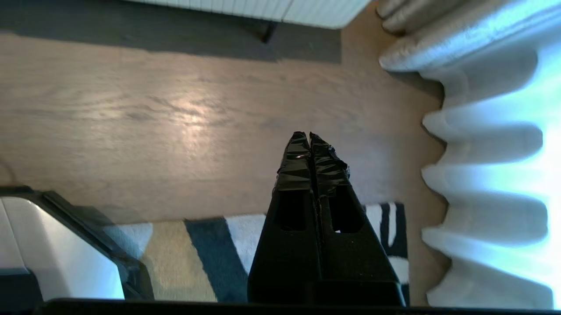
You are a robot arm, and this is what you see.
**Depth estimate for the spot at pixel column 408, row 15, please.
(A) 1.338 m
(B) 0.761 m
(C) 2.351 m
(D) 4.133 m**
(B)

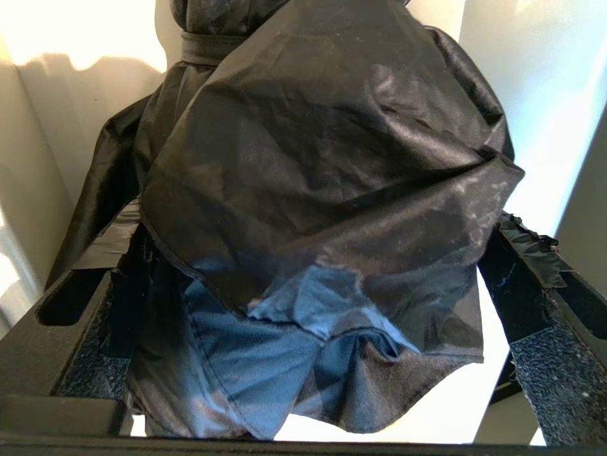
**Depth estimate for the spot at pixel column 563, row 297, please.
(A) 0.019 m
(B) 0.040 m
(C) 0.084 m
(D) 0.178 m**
(C)

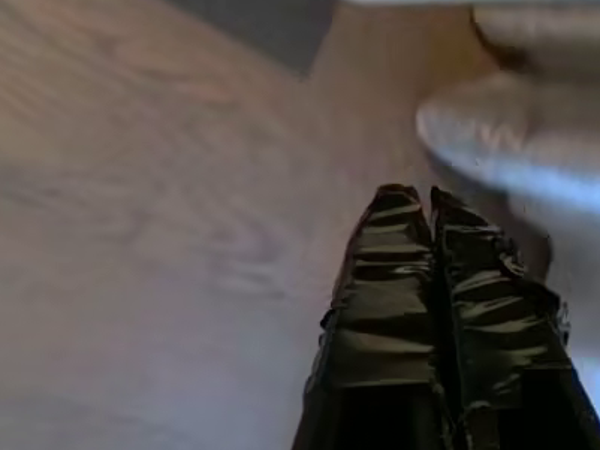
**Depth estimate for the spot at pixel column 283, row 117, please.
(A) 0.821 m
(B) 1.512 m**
(A)

